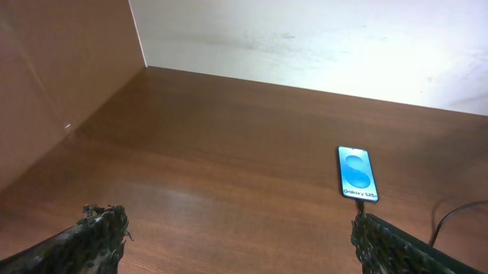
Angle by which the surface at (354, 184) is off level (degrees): 1°
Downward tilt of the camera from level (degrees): 42°
